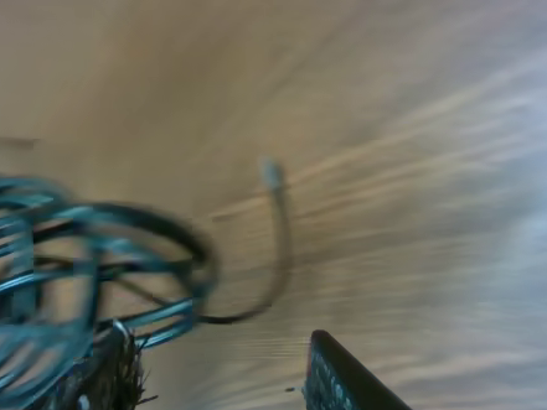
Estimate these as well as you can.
The depth of point [185, 408] is 48.8 centimeters.
The picture puts point [144, 156] at a depth of 56.0 centimeters.
Point [202, 43] sits deeper in the scene than point [403, 37], by 16.4 centimeters.
Point [388, 333] and point [202, 43] sit about 36.6 centimeters from each other.
From the camera's viewpoint, the closer of point [331, 403] and point [388, 333] is point [331, 403].
Seen from the camera, point [392, 146] lies at a depth of 30.7 centimeters.
